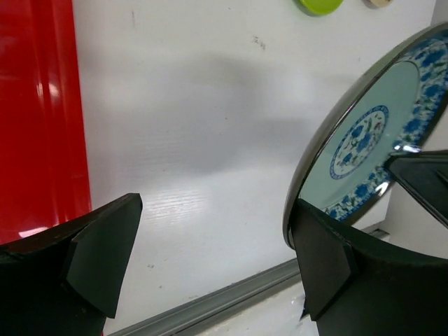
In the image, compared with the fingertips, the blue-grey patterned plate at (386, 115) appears higher.
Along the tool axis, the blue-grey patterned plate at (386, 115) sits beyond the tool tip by 6.1 cm.
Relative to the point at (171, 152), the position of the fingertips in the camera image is lower.
